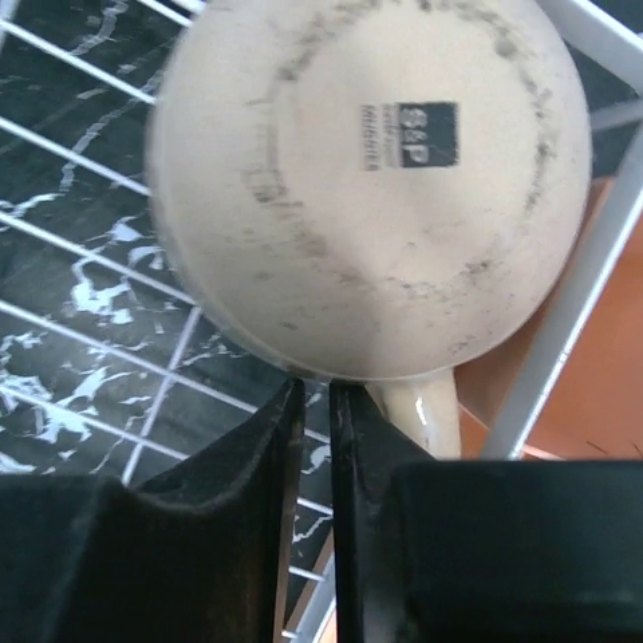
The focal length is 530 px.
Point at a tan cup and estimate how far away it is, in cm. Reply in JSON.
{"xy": [367, 164], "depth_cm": 9.0}
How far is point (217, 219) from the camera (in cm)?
9.6
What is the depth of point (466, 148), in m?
0.091
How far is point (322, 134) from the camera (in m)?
0.088
